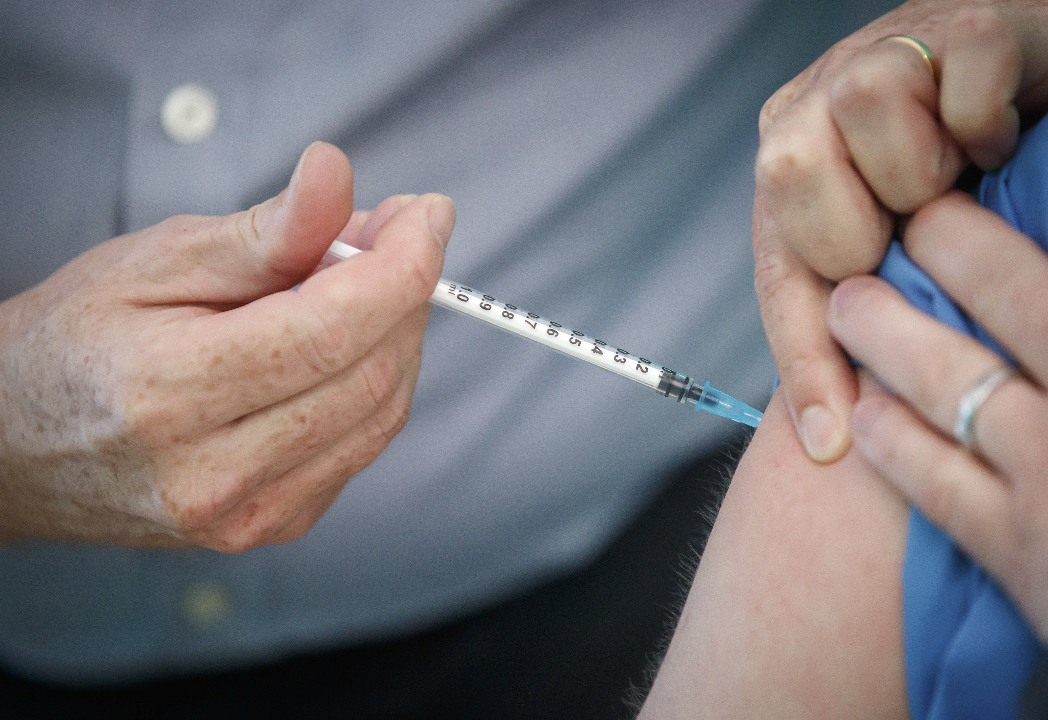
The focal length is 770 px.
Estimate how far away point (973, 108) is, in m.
0.189
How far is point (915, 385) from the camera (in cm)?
18.3
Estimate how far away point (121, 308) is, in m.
0.259
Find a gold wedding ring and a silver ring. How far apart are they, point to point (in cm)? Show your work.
Gold wedding ring: pixel (917, 47), depth ~ 20.2 cm
Silver ring: pixel (976, 403), depth ~ 17.0 cm
Offset in the image plane ~ 9.2 cm
Depth offset = 20.2 - 17.0 = 3.2 cm
Straight-line distance = sqrt(offset in the image plane**2 + depth offset**2) = sqrt(9.2**2 + 3.2**2) = 9.7 cm
